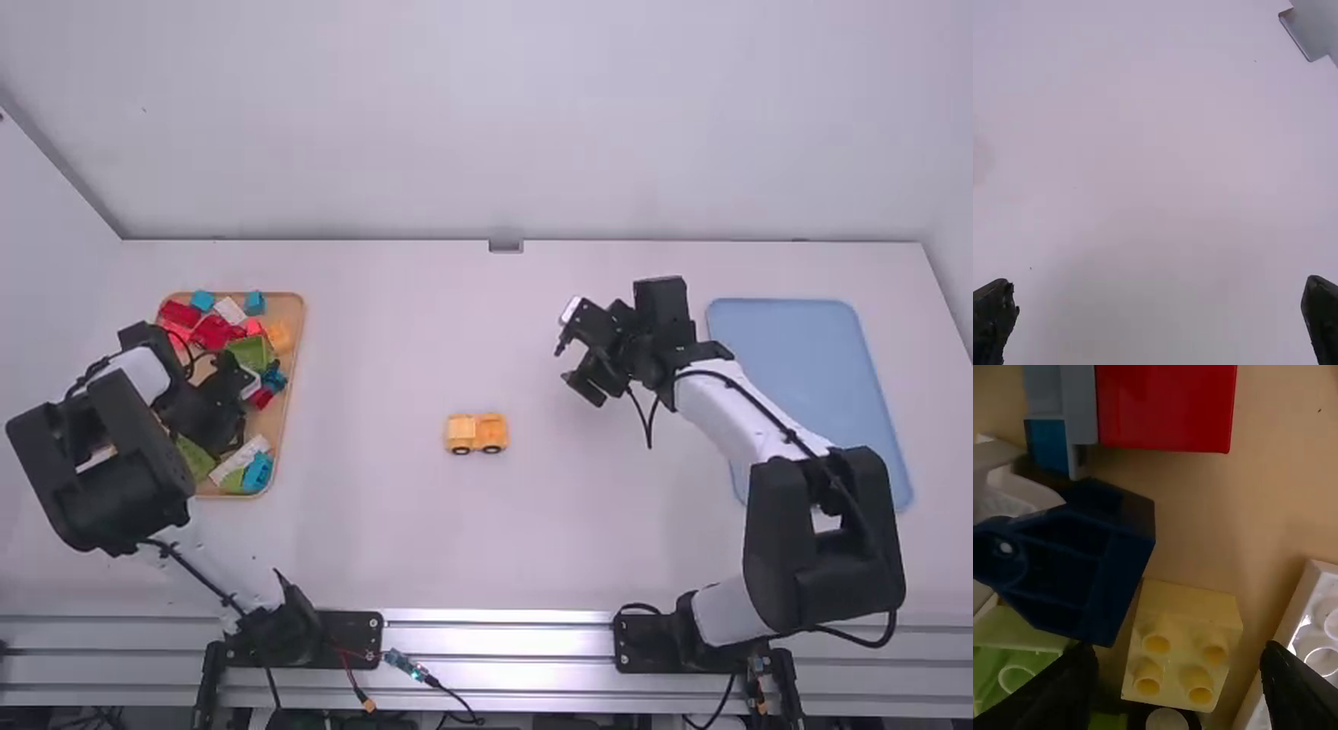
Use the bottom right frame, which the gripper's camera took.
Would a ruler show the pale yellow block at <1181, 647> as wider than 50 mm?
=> nope
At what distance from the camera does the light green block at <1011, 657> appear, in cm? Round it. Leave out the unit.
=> 9
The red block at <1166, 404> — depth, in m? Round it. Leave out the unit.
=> 0.06
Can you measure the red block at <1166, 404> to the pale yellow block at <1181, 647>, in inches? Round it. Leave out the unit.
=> 3
